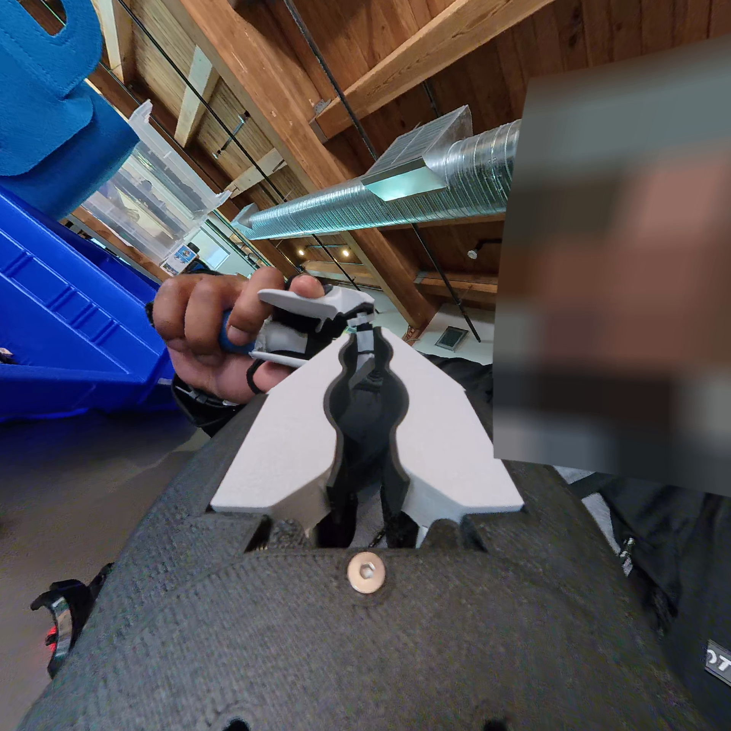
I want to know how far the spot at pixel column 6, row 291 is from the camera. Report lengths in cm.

26.1 cm

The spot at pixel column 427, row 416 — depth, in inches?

3.4 in

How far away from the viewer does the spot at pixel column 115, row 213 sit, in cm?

129.7 cm

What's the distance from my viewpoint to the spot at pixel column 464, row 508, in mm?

64 mm

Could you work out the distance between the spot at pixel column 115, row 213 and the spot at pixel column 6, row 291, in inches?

55.3 in

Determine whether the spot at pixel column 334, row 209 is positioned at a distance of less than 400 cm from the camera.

yes

